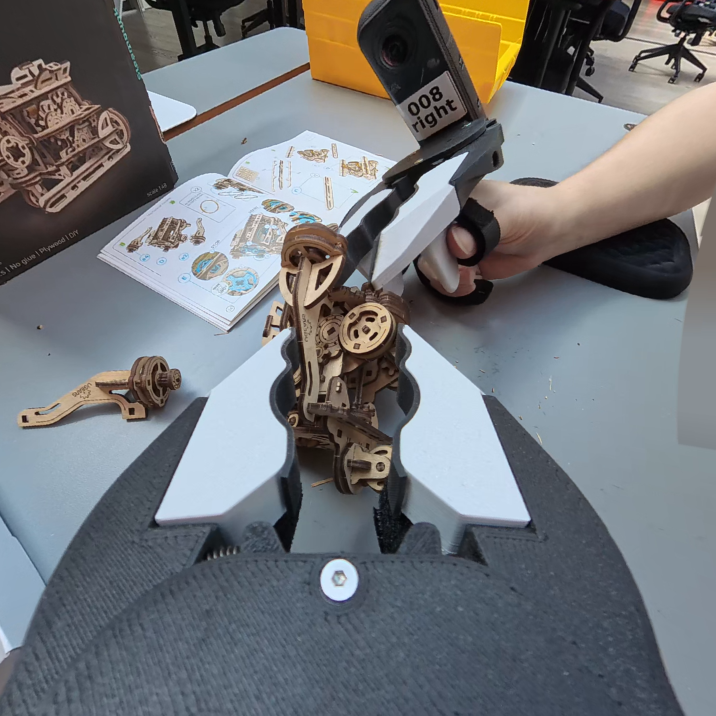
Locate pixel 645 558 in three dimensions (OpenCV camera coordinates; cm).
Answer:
(15.3, 10.7, 17.4)

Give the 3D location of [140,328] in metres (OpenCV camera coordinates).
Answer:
(-0.157, -0.020, 0.225)

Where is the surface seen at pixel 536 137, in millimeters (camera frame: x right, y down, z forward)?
(251, -309, 459)

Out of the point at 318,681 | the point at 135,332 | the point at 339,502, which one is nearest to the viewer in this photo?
the point at 318,681

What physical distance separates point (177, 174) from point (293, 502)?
1.209 ft

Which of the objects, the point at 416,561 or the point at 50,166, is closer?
the point at 416,561

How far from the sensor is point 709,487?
0.655 feet

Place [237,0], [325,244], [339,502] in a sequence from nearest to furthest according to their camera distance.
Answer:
[325,244] < [339,502] < [237,0]

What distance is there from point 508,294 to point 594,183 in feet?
0.33

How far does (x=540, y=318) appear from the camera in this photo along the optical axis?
0.27 m

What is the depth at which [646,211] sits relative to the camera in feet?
0.90

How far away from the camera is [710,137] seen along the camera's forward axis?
0.26 m

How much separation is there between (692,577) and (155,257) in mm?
403

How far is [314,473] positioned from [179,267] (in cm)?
19.8

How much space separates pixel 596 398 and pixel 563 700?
0.774 ft

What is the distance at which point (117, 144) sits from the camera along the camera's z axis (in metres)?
0.26

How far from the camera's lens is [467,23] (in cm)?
39.1

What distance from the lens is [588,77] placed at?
115.12 inches

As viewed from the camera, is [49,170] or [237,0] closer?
[49,170]

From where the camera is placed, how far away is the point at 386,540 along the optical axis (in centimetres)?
16.8

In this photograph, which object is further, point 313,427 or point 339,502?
point 339,502

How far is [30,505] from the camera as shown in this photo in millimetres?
160

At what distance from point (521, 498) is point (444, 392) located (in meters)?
0.04
